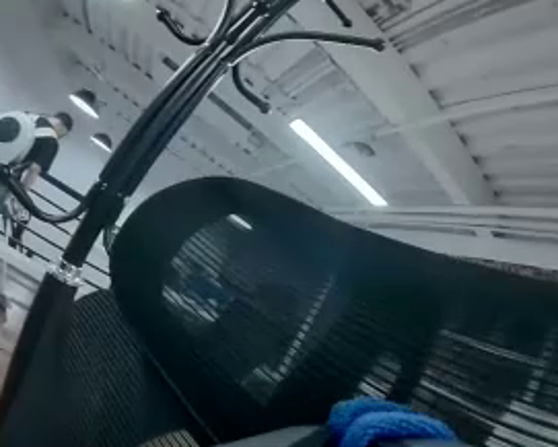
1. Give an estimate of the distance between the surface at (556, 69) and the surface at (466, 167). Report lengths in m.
1.20
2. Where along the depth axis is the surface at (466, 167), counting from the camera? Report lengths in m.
2.46
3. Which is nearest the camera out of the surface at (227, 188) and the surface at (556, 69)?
surface at (227, 188)
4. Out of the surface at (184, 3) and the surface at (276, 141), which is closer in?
surface at (184, 3)
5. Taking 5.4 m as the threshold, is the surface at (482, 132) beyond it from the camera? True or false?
false
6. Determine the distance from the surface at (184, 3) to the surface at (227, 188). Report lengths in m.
3.61
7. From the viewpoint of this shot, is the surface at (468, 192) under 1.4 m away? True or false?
false
